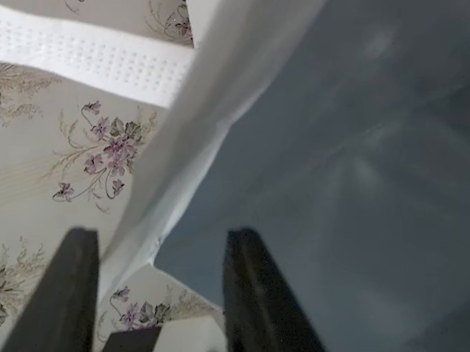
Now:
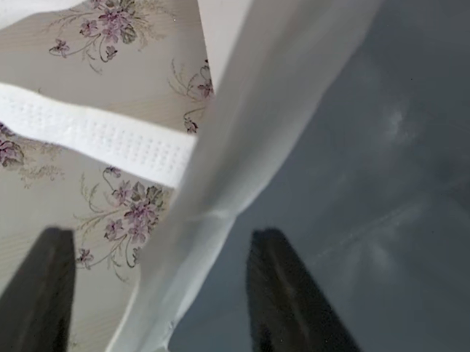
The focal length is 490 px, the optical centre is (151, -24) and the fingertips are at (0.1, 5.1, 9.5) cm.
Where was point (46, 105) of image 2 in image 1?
[15, 20]
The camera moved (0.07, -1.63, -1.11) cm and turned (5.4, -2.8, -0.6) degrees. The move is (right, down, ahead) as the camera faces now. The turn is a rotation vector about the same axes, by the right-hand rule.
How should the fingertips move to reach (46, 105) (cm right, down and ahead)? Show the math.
Same point in image 1: (15, 20)
Lens distortion: small, but non-square pixels can throw off triangulation
Depth by eye ≈ 12.2 cm
Right of the camera ≈ -2.6 cm
Down from the camera ≈ 3.0 cm
Offset = (right, down, depth) - fingertips = (-2.6, 3.0, 12.2) - (0.1, 5.1, 9.5) = (-2.7, -2.1, 2.7) cm
Between the fingers? no
